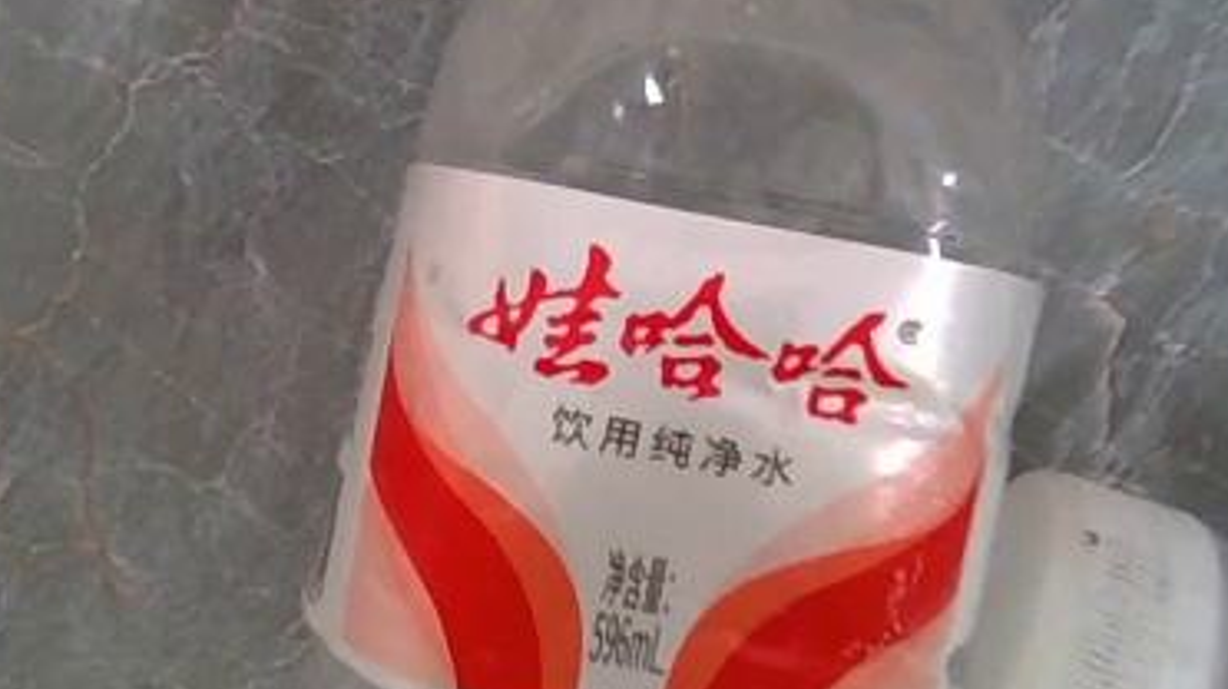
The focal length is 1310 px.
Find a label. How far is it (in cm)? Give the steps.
Position in the image: (676, 475)
Edges: (359, 417), (984, 547)
Size in the image = sqrt((984 - 359)^2 + (547 - 417)^2) = 638 px
True size ≈ 5.9 cm
Distance from the camera = focal length * true size / size in the image = 1310 * 5.9 / 638 = 12.1 cm
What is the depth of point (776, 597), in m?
0.11
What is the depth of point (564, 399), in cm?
11.3
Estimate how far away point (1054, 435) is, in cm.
16.7
